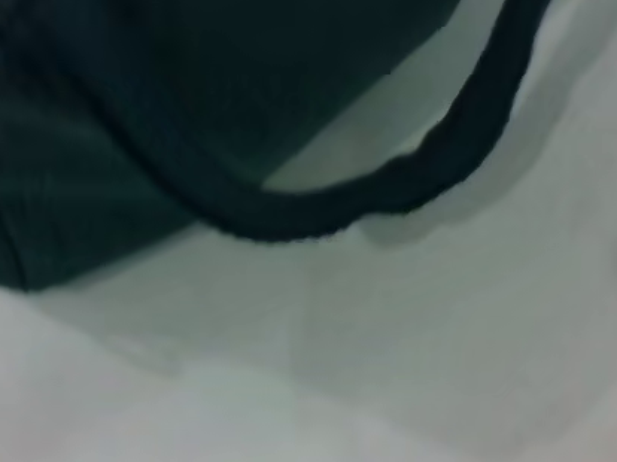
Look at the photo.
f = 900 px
Distance of the surface at (488, 455) from the lens?
Options: 12.5 centimeters | 5.9 centimeters | 26.3 centimeters
26.3 centimeters
Range to the surface at (245, 438)?
Options: 50.4 centimeters | 27.6 centimeters
27.6 centimeters
Range to the surface at (590, 294)?
Options: 15.2 centimeters | 8.6 centimeters | 47.5 centimeters | 26.9 centimeters
26.9 centimeters
I'd like the distance from the camera to the surface at (76, 349).
Options: 42.8 centimeters | 30.3 centimeters | 21.4 centimeters
30.3 centimeters
In this image, is the surface at (409, 409) over 10 centimeters away from the camera?
Options: No | Yes
Yes
Tell me the distance between the camera and the surface at (577, 134).
Options: 50.8 centimeters | 28.4 centimeters
28.4 centimeters
Tell me how far into the scene the surface at (312, 175) sits, measured from the camera.
Options: 29.2 centimeters | 57.3 centimeters
29.2 centimeters
